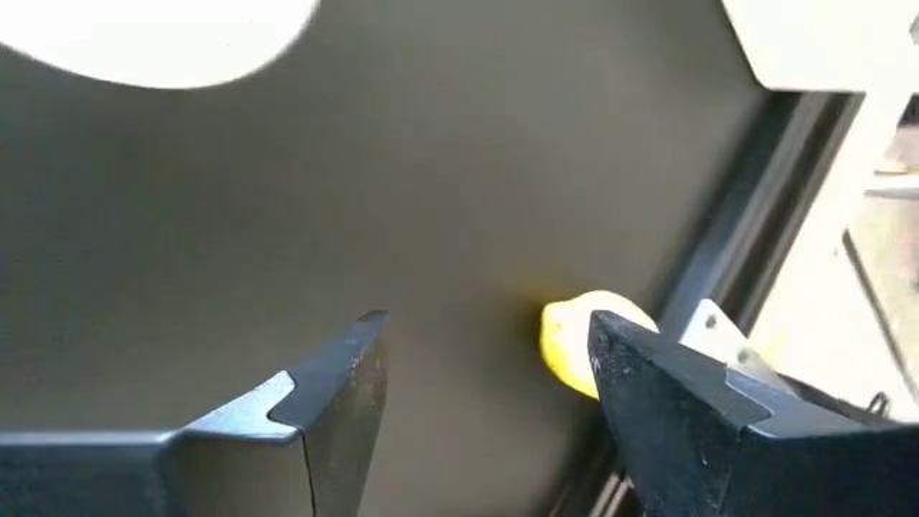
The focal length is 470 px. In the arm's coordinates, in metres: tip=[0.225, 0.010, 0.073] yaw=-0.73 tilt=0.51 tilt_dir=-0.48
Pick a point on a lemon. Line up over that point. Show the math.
Lemon: pixel (575, 342)
Spot straight below the gripper: (378, 259)
Offset right in the image ≈ 0.085 m
Offset up in the image ≈ -0.044 m
Image right, in the arm's axes = (cos(yaw), sin(yaw)) = (cos(-0.73), sin(-0.73)) = (0.745, -0.667)
Image up, in the arm's axes = (-sin(yaw), cos(yaw)) = (0.667, 0.745)
Move = offset right · image right + offset up · image up = 0.085 · (0.745, -0.667) + (-0.044) · (0.667, 0.745) = (0.034, -0.089) m
Target = tip + move = (0.225, 0.010) + (0.034, -0.089) = (0.259, -0.079) m
Length of the move = √(0.034² + (-0.089)²) = 0.095 m
Lined up before the move (within 0.02 m)? 0.095 ≥ 0.02, so no
